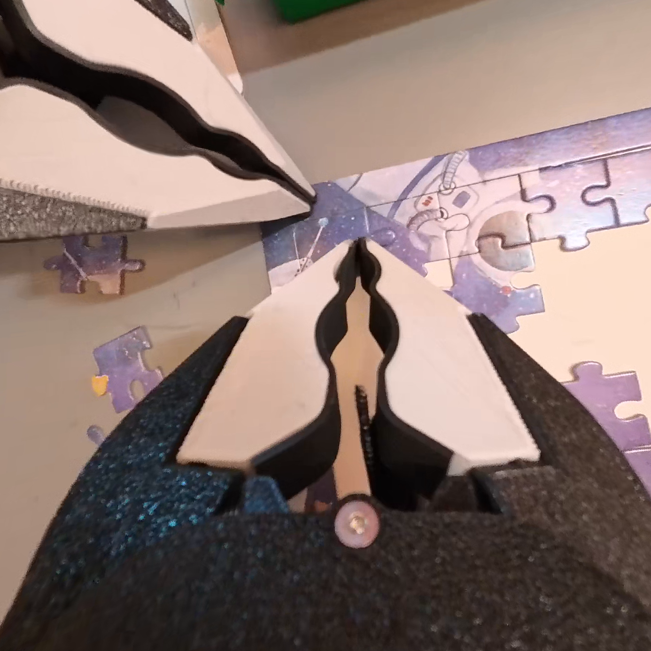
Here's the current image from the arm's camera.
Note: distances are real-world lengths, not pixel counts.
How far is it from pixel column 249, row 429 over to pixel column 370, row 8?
Somewhere around 17.5 cm.
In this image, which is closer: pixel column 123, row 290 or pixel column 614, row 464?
Pixel column 614, row 464 is closer to the camera.
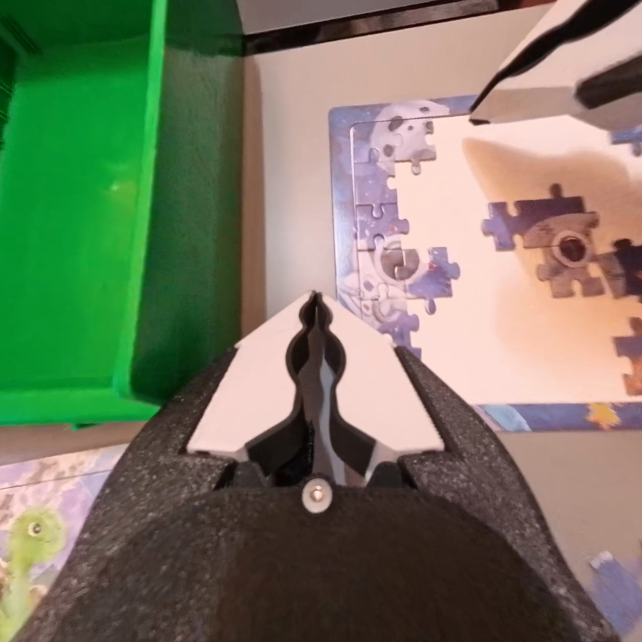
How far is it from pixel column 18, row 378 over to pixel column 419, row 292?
Somewhere around 26.1 cm.
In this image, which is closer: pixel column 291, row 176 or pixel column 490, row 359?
Pixel column 490, row 359 is closer to the camera.
